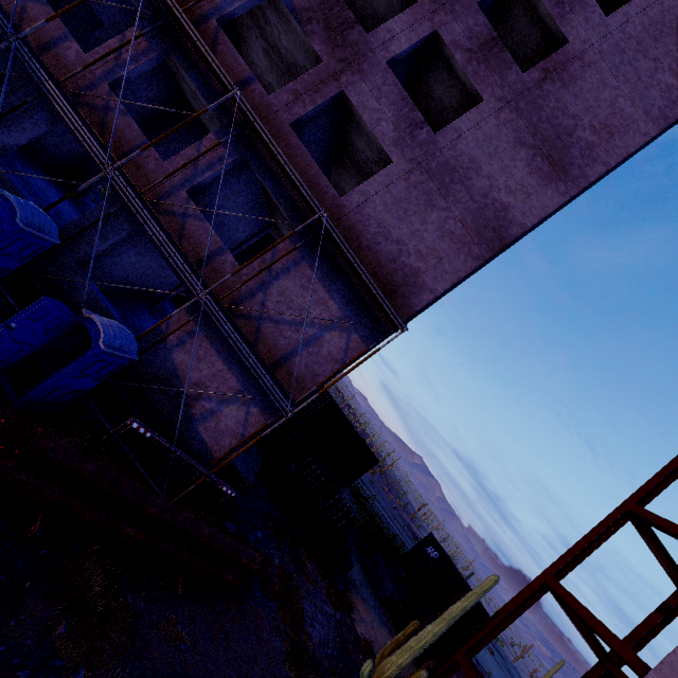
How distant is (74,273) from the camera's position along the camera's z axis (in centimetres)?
1035

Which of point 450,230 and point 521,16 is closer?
point 450,230

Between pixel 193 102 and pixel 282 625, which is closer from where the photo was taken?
pixel 282 625

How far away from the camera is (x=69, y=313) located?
734 cm

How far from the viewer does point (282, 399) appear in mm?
9320

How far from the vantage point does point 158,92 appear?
1705 centimetres

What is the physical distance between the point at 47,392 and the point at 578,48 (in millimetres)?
19555

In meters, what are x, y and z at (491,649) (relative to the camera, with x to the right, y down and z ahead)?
(35.62, 72.86, 79.44)

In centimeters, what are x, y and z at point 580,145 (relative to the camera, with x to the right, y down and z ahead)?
(864, -693, 1216)

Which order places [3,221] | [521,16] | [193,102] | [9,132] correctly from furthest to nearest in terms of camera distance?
1. [193,102]
2. [521,16]
3. [9,132]
4. [3,221]

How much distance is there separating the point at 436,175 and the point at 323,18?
6374 millimetres

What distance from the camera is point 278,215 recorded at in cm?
1547

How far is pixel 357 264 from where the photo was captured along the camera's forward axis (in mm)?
9875

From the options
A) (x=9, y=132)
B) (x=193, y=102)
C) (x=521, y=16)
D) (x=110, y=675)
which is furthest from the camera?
(x=193, y=102)

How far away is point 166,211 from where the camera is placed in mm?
10656

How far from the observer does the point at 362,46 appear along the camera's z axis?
449 inches

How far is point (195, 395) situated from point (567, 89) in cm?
1667

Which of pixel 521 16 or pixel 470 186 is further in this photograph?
pixel 521 16

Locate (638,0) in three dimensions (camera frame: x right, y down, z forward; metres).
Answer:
(11.03, -12.47, 12.49)

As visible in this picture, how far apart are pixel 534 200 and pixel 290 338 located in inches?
385

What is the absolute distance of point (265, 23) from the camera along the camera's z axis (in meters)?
14.0

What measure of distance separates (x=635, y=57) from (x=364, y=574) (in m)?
28.1

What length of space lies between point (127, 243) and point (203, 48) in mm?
6495
